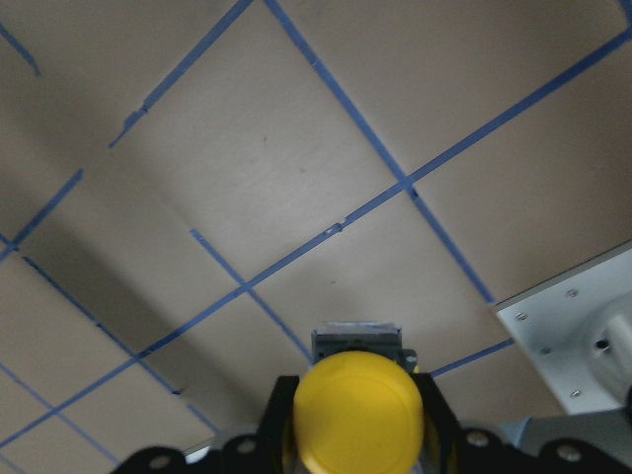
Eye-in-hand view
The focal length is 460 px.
**Question:** Along the viewing direction, how far away is point <492, 398>? Roughly is fine.
**Answer:** 63 centimeters

**Question:** Compute the depth of point <342, 95> in camera coordinates. Roughly is fine.
**Answer:** 47 centimeters

**Question:** Tell which is farther away: point <163, 426> or point <569, 260>.
**Answer:** point <163, 426>

